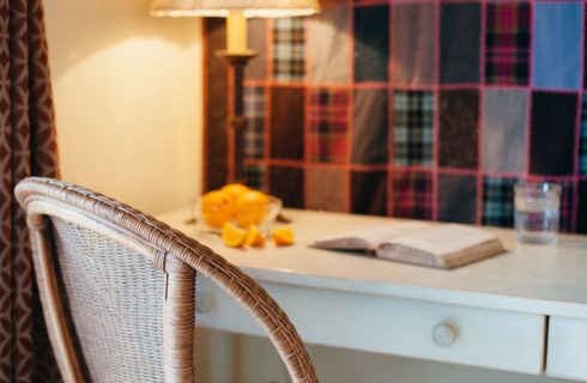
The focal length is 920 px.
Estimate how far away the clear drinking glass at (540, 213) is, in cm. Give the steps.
Edge pixels: (537, 183), (537, 244)
True span ≈ 12.7 cm
Apparent span = 244 - 183 = 61 px
Distance = focal length × true span / apparent span = 920 × 12.7 / 61 = 191.5 cm
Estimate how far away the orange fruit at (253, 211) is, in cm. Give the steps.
Edge pixels: (252, 190), (252, 226)
True span ≈ 7.7 cm
Apparent span = 226 - 190 = 36 px
Distance = focal length × true span / apparent span = 920 × 7.7 / 36 = 196.8 cm
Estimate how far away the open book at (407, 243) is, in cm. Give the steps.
Edge pixels: (313, 242), (505, 249)
True span ≈ 37.1 cm
Apparent span = √((505 - 313)² + (249 - 242)²) = 192 px
Distance = focal length × true span / apparent span = 920 × 37.1 / 192 = 177.8 cm
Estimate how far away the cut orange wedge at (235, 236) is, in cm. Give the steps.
Edge pixels: (220, 235), (247, 235)
True span ≈ 5.4 cm
Apparent span = 247 - 220 = 27 px
Distance = focal length × true span / apparent span = 920 × 5.4 / 27 = 184.0 cm
